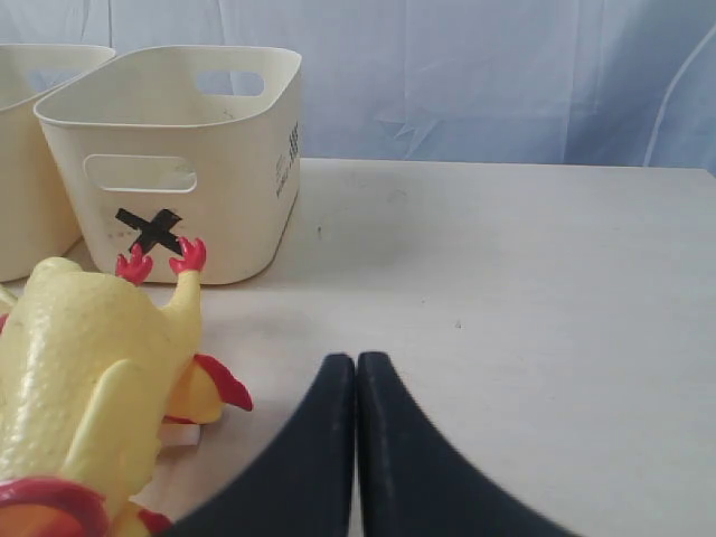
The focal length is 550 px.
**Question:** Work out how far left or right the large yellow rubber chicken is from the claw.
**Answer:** 10.4 centimeters left.

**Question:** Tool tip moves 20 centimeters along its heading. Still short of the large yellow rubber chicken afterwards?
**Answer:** No.

